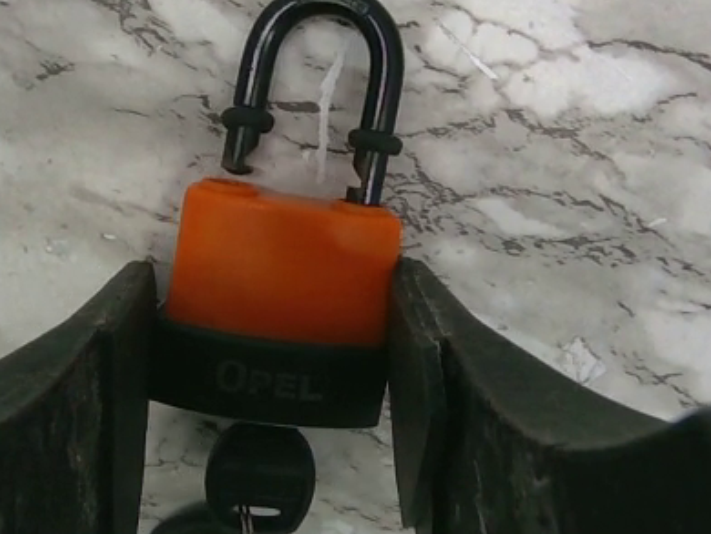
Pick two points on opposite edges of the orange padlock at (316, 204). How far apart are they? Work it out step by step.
True span ≈ 3.9 cm
Endpoints: (188, 189), (393, 213)
Apparent span = √((393 − 188)² + (213 − 189)²) = 206 px
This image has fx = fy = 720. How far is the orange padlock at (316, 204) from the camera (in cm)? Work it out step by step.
Depth = focal length × true span ÷ apparent span = 720 × 3.9 ÷ 206 = 13.6 cm
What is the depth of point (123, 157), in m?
0.15
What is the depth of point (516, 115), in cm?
15.1
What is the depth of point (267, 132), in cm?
14.6
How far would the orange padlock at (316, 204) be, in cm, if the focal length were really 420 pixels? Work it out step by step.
Depth = focal length × true span ÷ apparent span = 420 × 3.9 ÷ 206 = 8.0 cm
